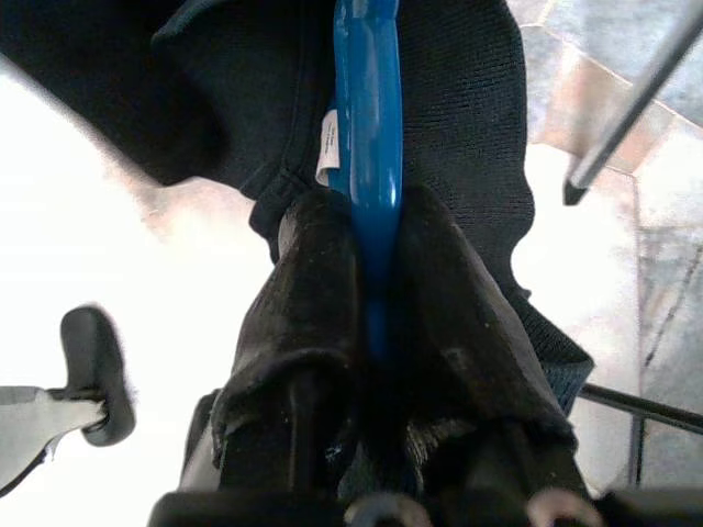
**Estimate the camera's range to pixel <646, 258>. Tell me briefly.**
0.674 meters or so.

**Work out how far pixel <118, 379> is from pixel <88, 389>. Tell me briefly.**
Straight line: 0.036 meters.

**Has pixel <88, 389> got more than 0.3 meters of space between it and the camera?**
yes

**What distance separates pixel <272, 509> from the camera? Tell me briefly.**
0.061 meters.

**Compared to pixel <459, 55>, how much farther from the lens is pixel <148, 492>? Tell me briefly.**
Close to 0.509 meters.

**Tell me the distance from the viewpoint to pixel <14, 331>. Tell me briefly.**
0.597 meters, roughly.

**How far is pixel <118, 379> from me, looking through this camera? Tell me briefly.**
Looks like 0.599 meters.

